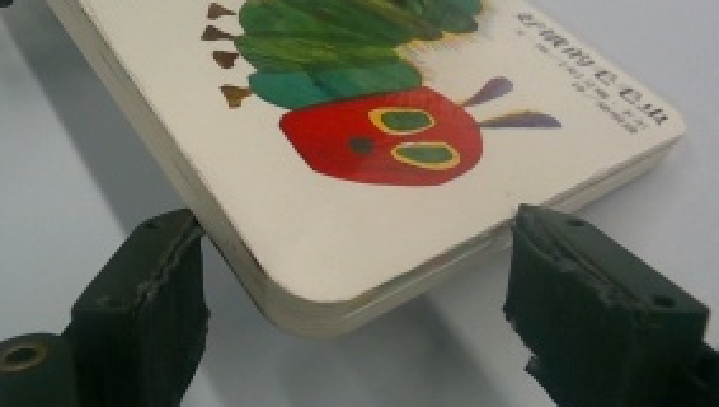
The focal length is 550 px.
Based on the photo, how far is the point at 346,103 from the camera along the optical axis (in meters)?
0.11

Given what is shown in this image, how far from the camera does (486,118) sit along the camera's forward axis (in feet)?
0.40

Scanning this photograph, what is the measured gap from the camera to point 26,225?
145mm

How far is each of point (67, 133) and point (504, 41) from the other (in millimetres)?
132

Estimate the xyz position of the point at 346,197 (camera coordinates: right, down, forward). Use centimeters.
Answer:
(-0.2, -0.1, 9.7)

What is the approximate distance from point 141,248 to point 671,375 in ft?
0.23

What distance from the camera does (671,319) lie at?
0.07 metres

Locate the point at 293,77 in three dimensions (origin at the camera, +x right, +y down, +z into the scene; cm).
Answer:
(-1.4, -2.7, 11.6)

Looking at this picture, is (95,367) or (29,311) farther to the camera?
(29,311)

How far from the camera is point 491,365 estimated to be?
0.411ft

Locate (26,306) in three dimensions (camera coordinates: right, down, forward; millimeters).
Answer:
(-84, 26, 132)

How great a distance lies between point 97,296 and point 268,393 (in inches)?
2.57

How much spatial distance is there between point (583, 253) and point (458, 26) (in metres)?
0.09

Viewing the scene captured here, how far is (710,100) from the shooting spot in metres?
0.17

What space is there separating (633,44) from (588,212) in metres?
0.07

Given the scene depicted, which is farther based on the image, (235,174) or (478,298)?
(478,298)

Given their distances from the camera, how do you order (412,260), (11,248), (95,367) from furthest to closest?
1. (11,248)
2. (412,260)
3. (95,367)

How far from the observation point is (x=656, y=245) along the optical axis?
14.3 centimetres

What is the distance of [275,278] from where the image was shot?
3.34 inches

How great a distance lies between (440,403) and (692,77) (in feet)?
0.42

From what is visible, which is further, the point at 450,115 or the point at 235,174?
the point at 450,115

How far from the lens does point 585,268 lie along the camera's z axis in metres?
0.08

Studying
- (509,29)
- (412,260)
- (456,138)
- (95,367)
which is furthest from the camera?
(509,29)
